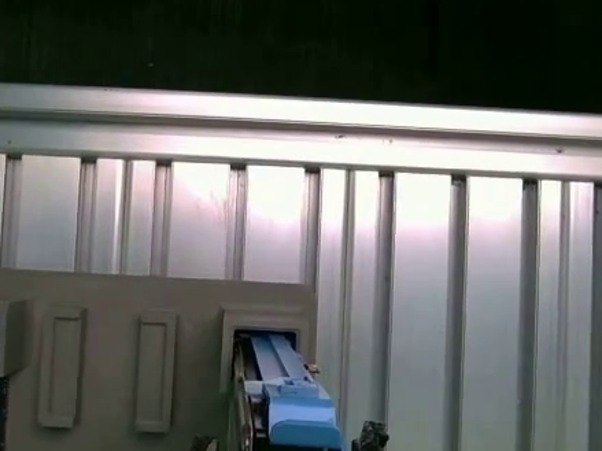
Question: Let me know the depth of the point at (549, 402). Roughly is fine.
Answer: Looks like 30 centimeters.

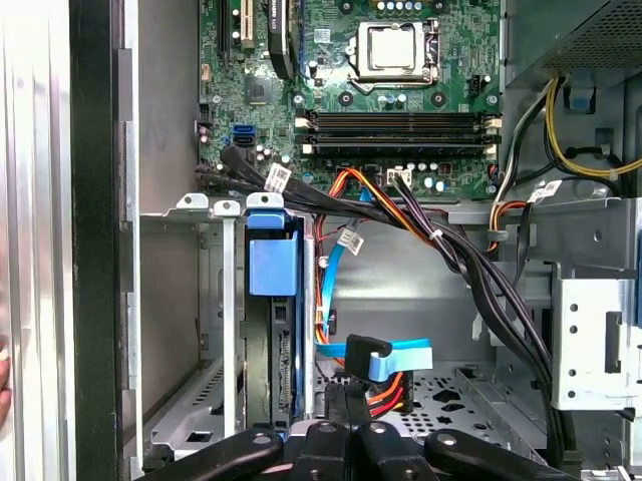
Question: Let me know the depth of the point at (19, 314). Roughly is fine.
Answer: Looks like 35 centimeters.

